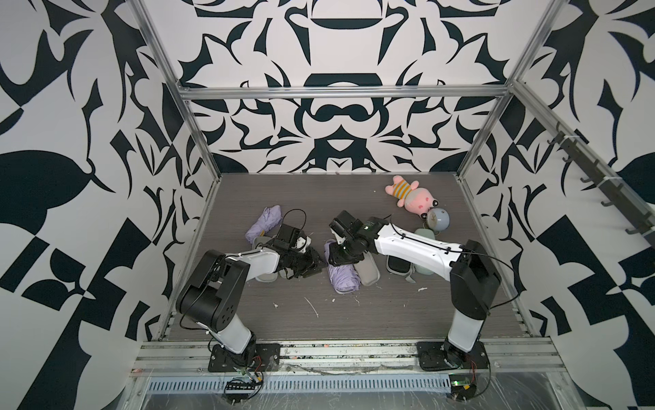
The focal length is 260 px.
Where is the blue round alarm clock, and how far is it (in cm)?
(438, 219), 97.4 cm
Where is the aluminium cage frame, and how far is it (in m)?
(549, 355), 0.768 m
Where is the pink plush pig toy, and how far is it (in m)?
(417, 200), 1.049 m
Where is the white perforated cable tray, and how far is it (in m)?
(378, 384), 0.714 m
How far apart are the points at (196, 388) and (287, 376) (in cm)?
24.6
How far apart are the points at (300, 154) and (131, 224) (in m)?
0.682
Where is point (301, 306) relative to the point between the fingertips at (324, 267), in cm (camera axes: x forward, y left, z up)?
-5.0, 7.8, -11.7
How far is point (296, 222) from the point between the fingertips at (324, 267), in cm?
19.1
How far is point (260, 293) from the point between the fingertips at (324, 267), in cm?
23.5
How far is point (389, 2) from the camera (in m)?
0.754
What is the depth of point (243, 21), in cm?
78.3
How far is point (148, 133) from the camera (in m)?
0.815
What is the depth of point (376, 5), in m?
0.756
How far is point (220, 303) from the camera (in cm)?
46.2
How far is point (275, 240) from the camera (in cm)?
76.6
